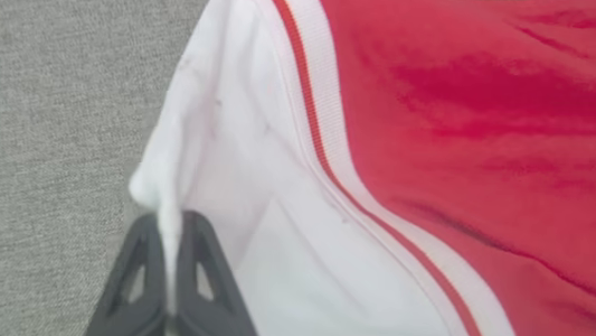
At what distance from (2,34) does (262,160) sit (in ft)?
0.388

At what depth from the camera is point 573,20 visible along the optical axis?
0.242 meters

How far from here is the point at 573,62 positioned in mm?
210

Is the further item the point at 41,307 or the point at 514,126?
the point at 514,126

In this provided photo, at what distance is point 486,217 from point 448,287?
3.1cm

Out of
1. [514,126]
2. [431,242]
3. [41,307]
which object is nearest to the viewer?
[41,307]

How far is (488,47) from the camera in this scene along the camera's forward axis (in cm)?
19.7

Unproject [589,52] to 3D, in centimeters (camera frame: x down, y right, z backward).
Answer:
(-4.5, 11.1, -23.5)

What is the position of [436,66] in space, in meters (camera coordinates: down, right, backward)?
(-0.034, 0.045, -0.195)

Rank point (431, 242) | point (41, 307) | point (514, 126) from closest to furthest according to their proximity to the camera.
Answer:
point (41, 307) < point (431, 242) < point (514, 126)

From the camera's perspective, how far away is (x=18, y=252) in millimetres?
164

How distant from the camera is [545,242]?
19.1 centimetres

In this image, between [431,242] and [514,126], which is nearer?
[431,242]

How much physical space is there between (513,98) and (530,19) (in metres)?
0.051

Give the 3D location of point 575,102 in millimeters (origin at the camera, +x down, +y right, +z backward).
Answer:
(-23, 95, -211)

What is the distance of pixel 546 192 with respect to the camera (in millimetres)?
202

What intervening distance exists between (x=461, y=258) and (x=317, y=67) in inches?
2.93

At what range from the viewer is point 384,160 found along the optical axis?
0.191 m

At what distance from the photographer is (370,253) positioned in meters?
0.170

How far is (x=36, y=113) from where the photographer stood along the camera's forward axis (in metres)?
0.185

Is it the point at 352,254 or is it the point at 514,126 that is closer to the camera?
the point at 352,254

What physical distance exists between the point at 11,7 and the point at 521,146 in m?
0.198
